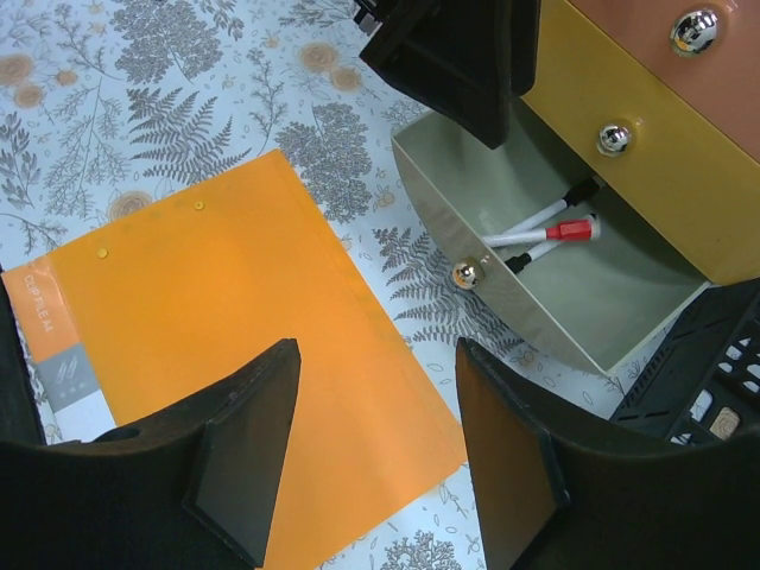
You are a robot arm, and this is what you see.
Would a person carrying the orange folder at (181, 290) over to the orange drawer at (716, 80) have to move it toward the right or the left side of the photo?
right
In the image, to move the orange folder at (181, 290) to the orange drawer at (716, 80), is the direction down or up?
up
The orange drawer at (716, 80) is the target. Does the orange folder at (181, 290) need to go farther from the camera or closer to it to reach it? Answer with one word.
closer
